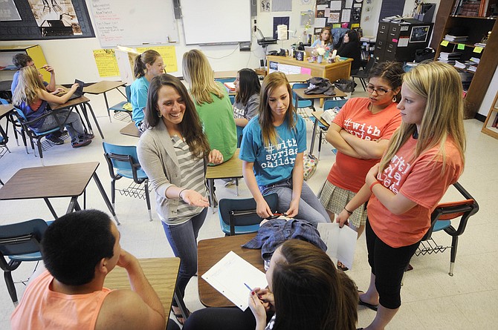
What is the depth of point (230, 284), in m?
1.316
